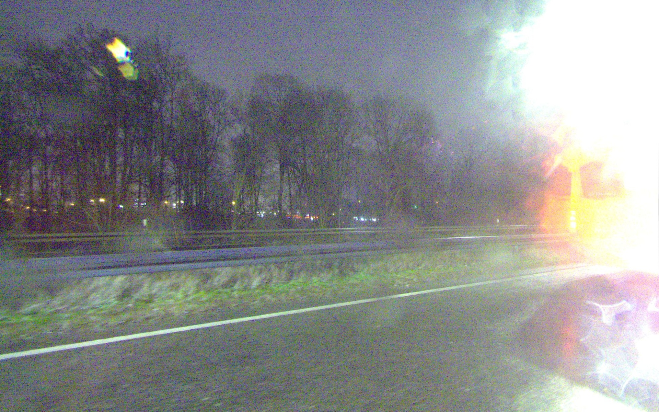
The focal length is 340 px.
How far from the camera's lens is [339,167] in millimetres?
24731

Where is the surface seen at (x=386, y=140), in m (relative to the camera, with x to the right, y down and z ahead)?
(4.04, -4.82, 25.17)

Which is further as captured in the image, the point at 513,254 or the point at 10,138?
the point at 10,138

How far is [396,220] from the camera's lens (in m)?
25.9

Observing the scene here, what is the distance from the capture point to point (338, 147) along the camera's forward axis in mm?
23105

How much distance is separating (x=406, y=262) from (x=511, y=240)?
434 centimetres

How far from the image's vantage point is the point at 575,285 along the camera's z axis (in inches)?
265

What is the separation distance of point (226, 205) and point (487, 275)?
62.9ft

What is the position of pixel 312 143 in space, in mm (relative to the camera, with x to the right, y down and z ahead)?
(-1500, -4922, 26617)

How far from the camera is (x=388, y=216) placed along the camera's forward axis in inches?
991

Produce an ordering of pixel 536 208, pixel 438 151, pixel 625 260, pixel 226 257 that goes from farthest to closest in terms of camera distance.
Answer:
pixel 438 151, pixel 536 208, pixel 625 260, pixel 226 257

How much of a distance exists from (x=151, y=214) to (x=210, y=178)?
950 centimetres

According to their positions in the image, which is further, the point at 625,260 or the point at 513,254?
the point at 513,254

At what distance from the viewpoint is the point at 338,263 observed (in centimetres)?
719

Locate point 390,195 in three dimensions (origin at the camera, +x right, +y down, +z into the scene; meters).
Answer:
(4.37, -0.95, 25.13)

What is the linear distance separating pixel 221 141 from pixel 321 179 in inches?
366

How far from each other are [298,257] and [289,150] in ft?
74.3

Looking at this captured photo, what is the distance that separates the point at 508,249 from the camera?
10593 mm

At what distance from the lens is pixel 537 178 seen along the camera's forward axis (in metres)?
61.3

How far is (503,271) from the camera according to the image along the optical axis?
26.1 feet

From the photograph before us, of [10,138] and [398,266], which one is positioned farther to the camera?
[10,138]

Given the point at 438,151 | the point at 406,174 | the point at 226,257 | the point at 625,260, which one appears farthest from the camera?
the point at 438,151

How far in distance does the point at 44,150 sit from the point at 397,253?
3709cm
